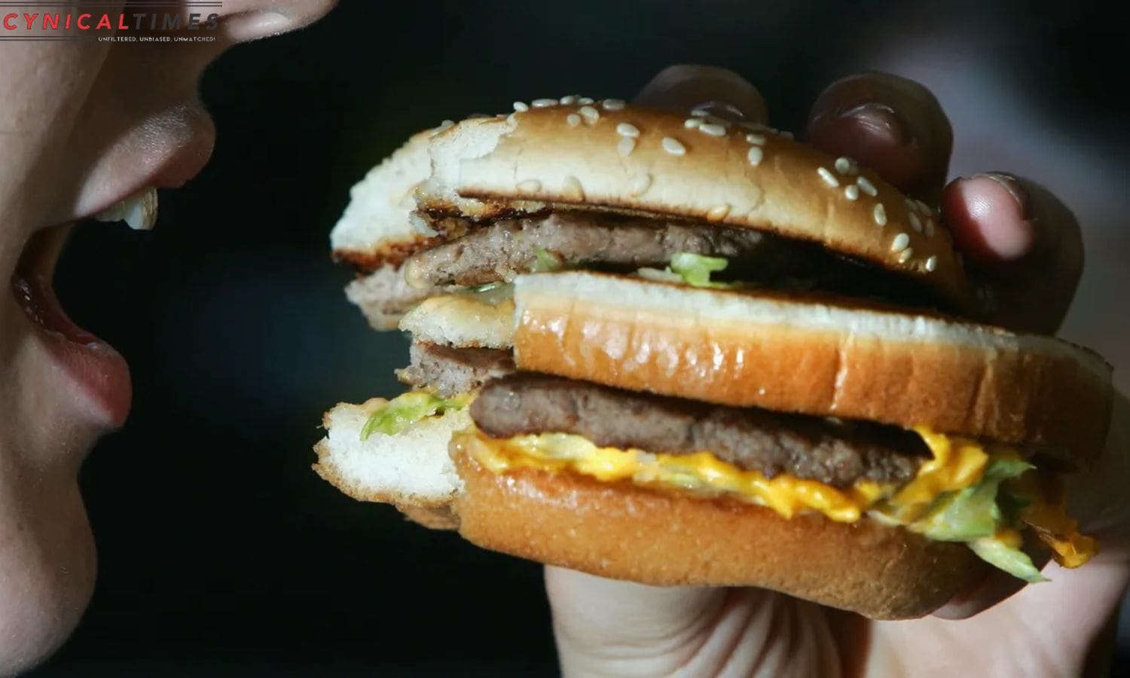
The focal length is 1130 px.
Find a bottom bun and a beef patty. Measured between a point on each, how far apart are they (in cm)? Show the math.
Bottom bun: at (710, 540), depth ≈ 14.5 cm
Beef patty: at (648, 252), depth ≈ 15.6 cm
Offset across the image ≈ 3.8 cm
Depth offset = 15.6 - 14.5 = 1.1 cm
Straight-line distance = sqrt(offset across the image^2 + depth offset^2) = sqrt(3.8^2 + 1.1^2) = 4.0 cm
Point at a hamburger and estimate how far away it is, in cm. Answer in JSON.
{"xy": [698, 361], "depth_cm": 14.1}
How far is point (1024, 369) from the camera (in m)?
0.15
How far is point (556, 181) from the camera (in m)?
0.15
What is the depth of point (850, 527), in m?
0.15
